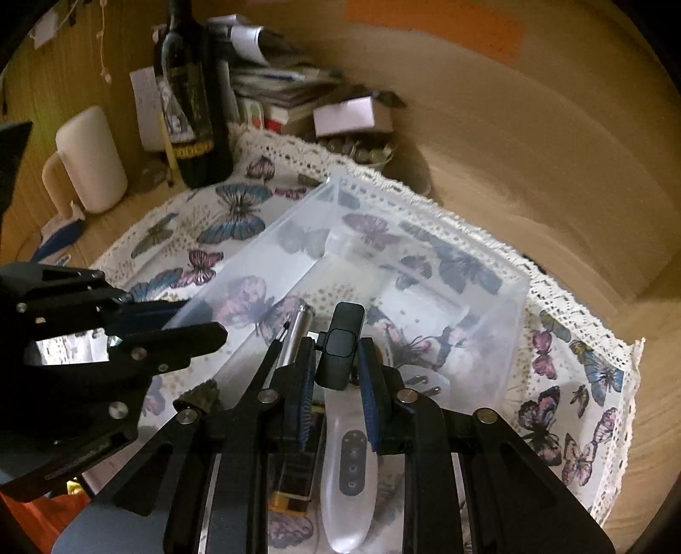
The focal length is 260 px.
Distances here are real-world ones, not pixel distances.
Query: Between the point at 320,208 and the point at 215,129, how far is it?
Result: ~18.6cm
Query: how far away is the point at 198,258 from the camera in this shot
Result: It's 21.9cm away.
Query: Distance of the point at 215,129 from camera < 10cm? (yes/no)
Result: No
